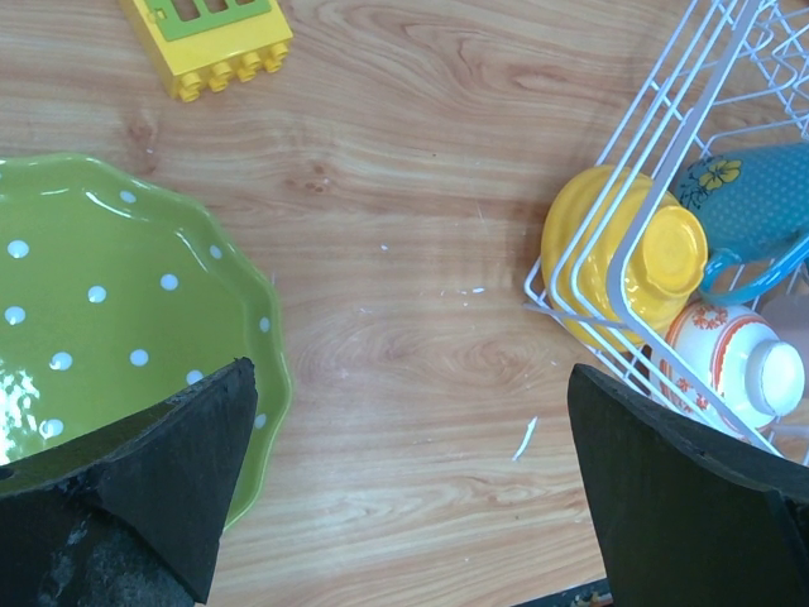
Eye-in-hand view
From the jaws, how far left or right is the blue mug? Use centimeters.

right: 22.8

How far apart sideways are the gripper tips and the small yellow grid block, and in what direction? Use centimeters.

left: 9.2

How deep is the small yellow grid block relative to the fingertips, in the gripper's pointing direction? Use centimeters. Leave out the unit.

17.6

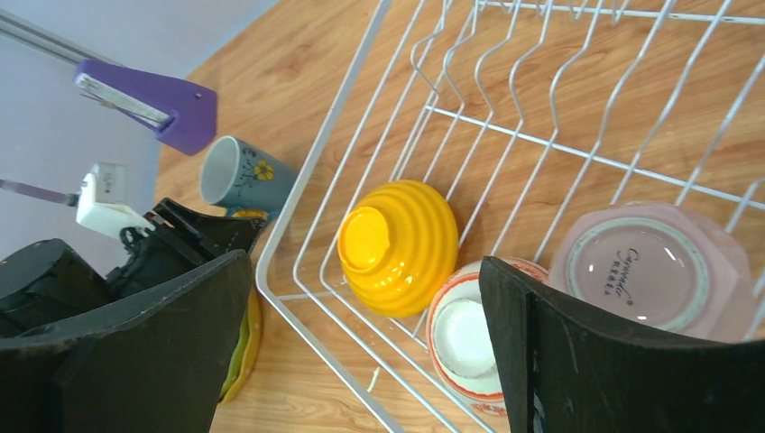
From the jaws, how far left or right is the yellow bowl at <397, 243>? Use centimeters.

right: 2.1

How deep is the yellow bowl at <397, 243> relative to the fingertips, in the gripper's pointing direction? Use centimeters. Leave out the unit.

9.8

